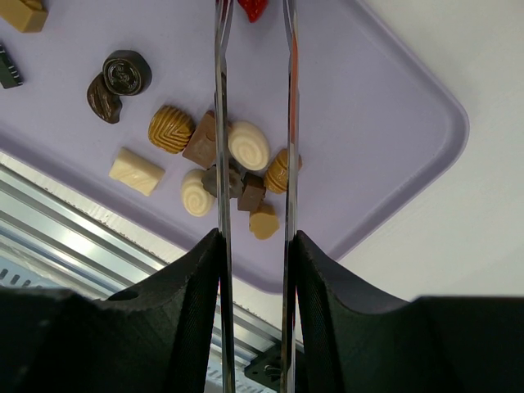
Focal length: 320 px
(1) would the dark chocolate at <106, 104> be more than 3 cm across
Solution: no
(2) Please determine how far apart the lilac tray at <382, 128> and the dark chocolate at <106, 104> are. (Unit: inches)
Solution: I get 7.5 in.
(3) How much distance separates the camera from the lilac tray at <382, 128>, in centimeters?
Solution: That's 23.2 cm.
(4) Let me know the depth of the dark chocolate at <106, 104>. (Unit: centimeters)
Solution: 20.9 cm or so.
